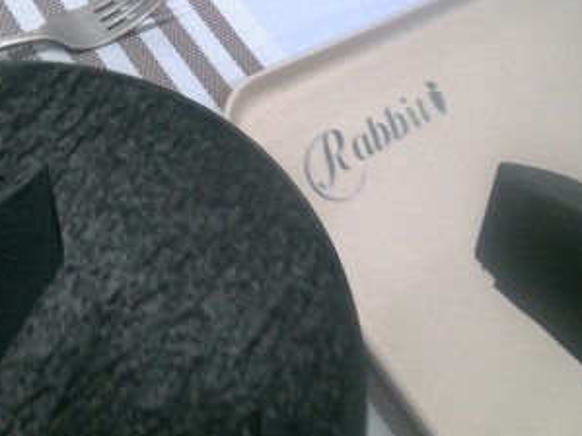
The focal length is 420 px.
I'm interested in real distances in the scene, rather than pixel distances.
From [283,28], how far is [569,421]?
21.8 centimetres

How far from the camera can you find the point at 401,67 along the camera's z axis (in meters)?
0.23

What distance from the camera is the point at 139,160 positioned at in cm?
15.1

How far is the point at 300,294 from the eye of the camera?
0.15 m

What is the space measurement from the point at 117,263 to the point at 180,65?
0.338 feet

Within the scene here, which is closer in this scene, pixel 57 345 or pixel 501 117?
pixel 57 345

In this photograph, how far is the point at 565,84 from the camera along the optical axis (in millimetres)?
262

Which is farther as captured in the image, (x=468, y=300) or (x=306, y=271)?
(x=468, y=300)

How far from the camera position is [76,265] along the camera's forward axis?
0.440 feet

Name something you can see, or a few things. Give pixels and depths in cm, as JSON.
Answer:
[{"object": "plate", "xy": [152, 275], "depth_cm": 14.0}]

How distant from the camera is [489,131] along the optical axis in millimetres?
231

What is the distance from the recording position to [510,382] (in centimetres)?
18.2

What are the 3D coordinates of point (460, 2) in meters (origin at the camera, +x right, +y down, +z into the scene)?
(0.101, -0.130, 0.266)

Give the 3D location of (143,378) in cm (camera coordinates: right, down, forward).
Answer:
(-4.7, 5.1, 12.8)

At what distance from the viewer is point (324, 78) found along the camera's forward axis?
0.21 meters

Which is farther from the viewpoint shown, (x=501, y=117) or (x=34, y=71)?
(x=501, y=117)

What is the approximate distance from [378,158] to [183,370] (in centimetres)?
13.0
